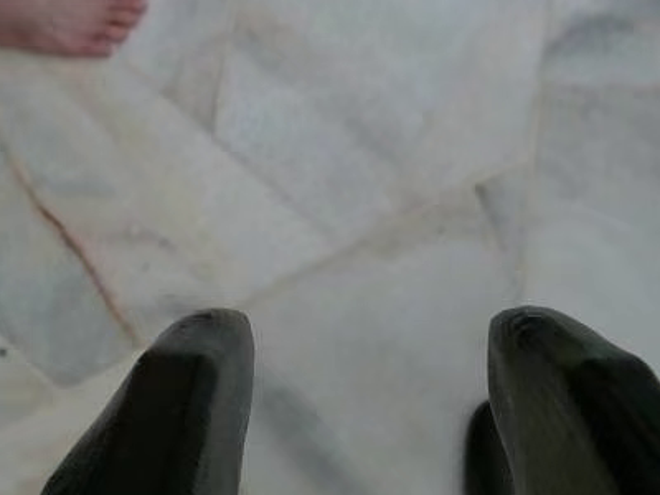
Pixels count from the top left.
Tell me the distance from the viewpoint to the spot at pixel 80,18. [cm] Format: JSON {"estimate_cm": 75.2}
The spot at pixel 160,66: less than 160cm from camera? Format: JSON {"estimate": true}
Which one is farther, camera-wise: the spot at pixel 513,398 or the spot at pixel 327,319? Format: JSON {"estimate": "spot at pixel 327,319"}
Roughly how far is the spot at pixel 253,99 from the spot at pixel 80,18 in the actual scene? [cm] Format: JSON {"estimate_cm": 21.7}
